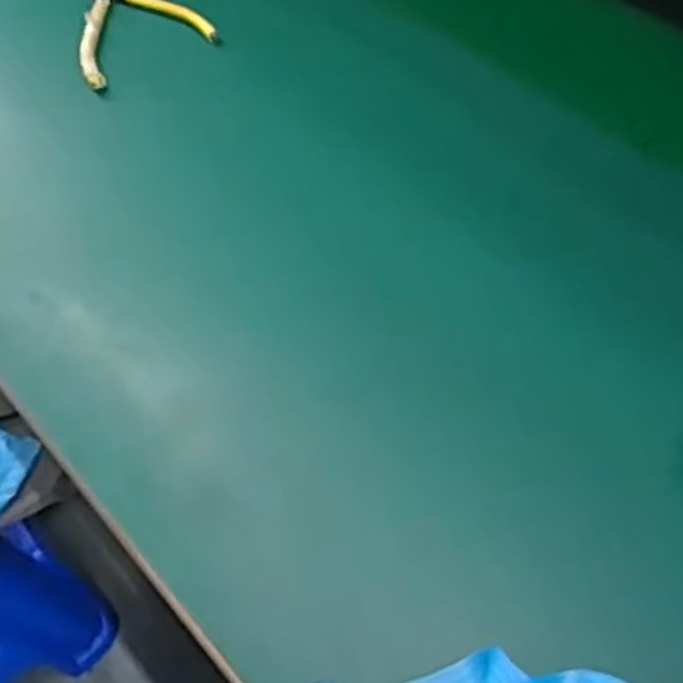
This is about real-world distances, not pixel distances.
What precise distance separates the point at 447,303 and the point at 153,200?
246 millimetres

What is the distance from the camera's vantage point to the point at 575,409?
0.667 meters

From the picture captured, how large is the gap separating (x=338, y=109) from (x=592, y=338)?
26.9 centimetres

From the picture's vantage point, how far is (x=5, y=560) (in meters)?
1.087

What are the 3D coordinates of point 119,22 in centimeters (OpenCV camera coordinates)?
(-17.4, -25.9, 70.7)

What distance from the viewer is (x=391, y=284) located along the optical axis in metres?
0.704

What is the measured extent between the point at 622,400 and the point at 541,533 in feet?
0.462

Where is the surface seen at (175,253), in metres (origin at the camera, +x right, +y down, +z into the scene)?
(-0.128, -0.074, 0.716)

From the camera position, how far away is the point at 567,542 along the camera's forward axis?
2.293 ft

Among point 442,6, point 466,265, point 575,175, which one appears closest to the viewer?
point 575,175

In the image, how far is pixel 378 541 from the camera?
75.0 cm

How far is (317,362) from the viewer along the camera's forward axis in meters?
0.739

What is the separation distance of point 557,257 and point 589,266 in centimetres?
2.7

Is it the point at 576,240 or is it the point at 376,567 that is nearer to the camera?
the point at 576,240

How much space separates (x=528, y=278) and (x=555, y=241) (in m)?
0.041

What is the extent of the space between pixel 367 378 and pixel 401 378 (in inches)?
1.14

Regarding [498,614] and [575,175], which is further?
[498,614]

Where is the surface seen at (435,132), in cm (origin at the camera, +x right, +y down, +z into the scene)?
(7.4, -16.2, 64.2)

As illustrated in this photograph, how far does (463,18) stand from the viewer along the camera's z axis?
2.416ft

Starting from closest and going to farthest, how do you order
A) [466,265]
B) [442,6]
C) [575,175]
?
[575,175], [466,265], [442,6]

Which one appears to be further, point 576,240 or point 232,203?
point 232,203

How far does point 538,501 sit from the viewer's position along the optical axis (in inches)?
27.71

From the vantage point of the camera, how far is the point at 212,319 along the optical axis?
73.3 centimetres
